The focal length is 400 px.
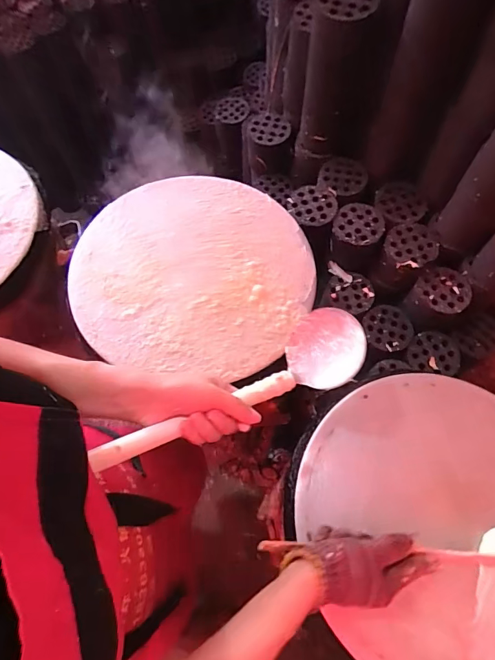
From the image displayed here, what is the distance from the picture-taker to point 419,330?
0.785 metres

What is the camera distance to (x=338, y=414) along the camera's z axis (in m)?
0.543

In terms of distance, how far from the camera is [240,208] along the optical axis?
669 mm

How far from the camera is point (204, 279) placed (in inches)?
23.79

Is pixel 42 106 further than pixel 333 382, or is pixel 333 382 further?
pixel 42 106

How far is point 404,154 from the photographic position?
0.771 m

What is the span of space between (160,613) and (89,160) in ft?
4.371

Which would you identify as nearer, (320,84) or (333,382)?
(333,382)

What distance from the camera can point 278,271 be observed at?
0.615m

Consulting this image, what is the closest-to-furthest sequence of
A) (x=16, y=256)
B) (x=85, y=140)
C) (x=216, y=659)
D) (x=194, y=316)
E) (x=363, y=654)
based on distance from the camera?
(x=216, y=659), (x=363, y=654), (x=194, y=316), (x=16, y=256), (x=85, y=140)

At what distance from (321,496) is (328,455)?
5.2cm

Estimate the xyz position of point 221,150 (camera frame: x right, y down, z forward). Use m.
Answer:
(-0.075, -0.525, 1.163)

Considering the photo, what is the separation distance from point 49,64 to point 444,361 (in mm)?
1248

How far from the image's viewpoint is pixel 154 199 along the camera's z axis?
67.1cm

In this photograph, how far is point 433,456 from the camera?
19.80 inches

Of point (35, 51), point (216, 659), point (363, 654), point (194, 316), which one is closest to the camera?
point (216, 659)

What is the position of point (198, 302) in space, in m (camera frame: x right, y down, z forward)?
(-0.073, -0.041, 0.588)

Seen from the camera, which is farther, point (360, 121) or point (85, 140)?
point (85, 140)

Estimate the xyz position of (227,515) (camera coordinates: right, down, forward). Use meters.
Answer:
(-0.061, 0.555, 1.188)

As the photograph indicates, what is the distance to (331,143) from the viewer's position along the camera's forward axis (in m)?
0.816

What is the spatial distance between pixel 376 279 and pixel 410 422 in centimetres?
36.0

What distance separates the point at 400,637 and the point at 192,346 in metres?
0.424

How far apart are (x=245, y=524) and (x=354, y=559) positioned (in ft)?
2.776
